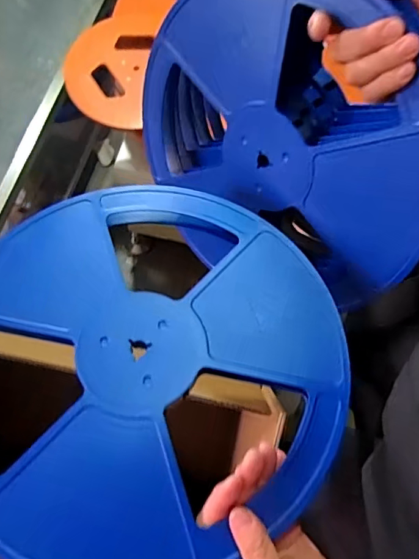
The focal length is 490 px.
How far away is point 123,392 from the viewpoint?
1.205 feet

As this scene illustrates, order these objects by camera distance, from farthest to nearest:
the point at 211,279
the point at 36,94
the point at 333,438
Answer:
1. the point at 36,94
2. the point at 211,279
3. the point at 333,438

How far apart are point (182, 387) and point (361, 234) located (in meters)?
0.207

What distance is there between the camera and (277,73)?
0.421 meters

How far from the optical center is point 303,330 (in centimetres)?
40.0

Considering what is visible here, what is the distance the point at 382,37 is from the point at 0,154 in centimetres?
82.5

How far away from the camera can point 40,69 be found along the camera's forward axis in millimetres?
1007

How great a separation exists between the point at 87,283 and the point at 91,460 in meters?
0.146

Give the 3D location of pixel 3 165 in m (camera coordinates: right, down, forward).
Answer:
(-0.411, -0.227, 0.961)

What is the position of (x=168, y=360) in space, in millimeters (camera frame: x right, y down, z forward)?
(-32, 64, 381)

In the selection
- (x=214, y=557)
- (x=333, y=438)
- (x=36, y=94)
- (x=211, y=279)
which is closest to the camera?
(x=214, y=557)

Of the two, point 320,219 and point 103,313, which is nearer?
point 103,313

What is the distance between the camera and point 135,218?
18.00 inches

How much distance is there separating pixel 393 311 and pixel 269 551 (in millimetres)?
212

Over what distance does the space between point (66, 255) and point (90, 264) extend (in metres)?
0.025

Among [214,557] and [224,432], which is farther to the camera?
[224,432]

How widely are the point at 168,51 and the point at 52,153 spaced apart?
3.559 feet

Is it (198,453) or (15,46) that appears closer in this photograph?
(198,453)

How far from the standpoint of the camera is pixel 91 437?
0.353 m

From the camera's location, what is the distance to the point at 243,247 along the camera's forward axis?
43.6cm

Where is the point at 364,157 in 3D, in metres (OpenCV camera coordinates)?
(0.124, -0.097, 0.398)

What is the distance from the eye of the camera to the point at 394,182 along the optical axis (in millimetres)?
400

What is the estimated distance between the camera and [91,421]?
14.01 inches
